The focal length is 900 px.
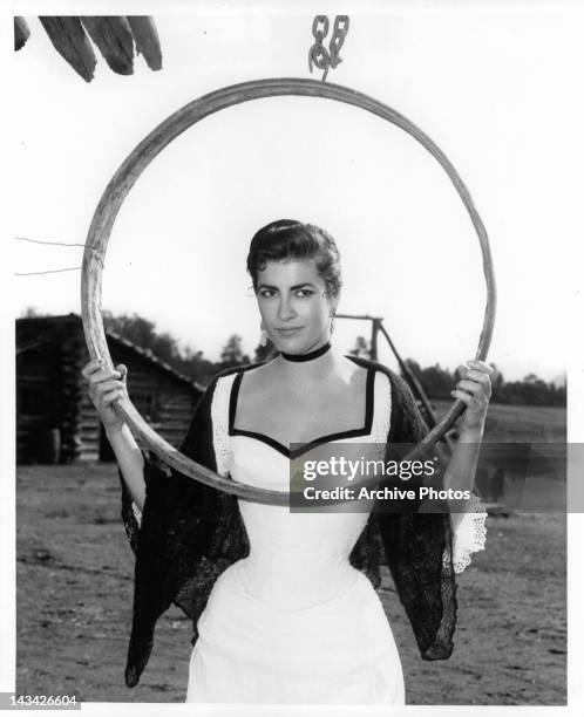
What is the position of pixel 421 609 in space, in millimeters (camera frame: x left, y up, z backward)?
(-294, -570, -2039)

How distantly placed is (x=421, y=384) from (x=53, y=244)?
1226mm

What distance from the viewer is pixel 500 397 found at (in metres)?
3.04

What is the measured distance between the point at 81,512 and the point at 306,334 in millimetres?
4518

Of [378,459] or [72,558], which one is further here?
[72,558]

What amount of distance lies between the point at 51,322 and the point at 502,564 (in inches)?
137

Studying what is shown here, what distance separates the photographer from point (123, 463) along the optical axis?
6.60ft

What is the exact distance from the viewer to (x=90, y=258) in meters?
2.07

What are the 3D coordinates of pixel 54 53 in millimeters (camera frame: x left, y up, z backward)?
(679, 874, -2574)

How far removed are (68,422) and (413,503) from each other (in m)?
5.86

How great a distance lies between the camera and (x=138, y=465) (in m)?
2.03

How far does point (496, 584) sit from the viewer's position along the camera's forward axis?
472 cm

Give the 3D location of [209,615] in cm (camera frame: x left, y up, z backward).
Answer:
(18, -57, -199)

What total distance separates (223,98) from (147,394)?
183 inches

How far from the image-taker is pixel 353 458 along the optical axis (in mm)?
2088

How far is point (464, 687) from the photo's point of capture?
3508 mm

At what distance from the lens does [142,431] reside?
1.98 metres

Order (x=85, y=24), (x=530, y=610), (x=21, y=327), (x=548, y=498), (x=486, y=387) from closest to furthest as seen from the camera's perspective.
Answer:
(x=486, y=387) → (x=85, y=24) → (x=548, y=498) → (x=530, y=610) → (x=21, y=327)

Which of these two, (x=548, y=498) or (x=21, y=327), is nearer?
(x=548, y=498)

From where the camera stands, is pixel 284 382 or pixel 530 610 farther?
pixel 530 610

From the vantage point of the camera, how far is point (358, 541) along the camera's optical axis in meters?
2.09

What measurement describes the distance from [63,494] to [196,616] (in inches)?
183

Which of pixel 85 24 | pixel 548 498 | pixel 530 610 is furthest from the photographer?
pixel 530 610
